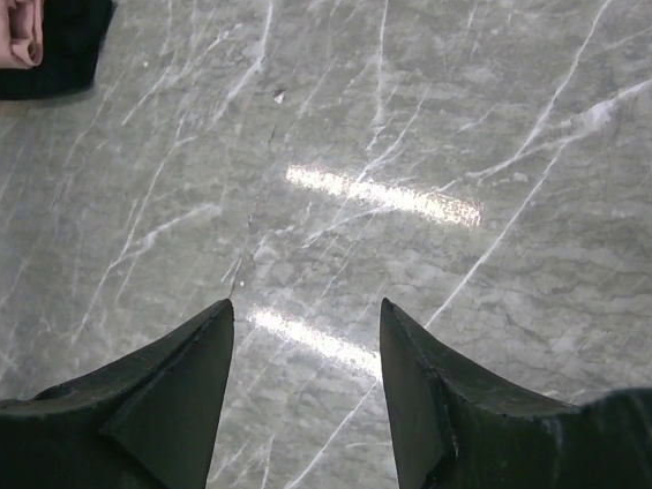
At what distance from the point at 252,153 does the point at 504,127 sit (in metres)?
0.203

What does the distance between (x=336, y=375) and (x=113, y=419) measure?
0.287 metres

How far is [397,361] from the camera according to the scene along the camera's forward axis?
0.109 metres

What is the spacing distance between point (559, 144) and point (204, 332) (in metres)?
0.256

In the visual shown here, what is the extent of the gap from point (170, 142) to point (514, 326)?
0.344m

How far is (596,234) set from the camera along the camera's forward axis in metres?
0.267

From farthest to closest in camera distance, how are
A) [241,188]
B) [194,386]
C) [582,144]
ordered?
[241,188] → [582,144] → [194,386]

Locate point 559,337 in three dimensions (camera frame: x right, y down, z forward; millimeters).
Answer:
(141, 56, 273)

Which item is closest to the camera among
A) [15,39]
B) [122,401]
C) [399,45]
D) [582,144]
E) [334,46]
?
[122,401]

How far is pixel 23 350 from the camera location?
536 millimetres

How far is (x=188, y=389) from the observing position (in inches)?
3.85

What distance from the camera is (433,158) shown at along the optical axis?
0.316 metres

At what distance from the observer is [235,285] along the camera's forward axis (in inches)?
15.34

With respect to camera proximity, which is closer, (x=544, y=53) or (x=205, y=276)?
(x=544, y=53)

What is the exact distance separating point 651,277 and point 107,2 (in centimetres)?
55.4

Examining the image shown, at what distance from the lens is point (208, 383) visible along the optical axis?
0.115m

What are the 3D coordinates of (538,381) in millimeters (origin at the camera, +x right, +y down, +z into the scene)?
(130, 84, 276)

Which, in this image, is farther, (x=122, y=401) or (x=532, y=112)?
(x=532, y=112)

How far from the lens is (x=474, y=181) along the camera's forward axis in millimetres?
302

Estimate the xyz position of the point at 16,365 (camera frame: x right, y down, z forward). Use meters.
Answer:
(-0.378, 0.148, 0.541)

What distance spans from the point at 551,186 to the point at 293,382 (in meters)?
0.232

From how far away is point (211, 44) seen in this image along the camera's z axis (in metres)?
0.420
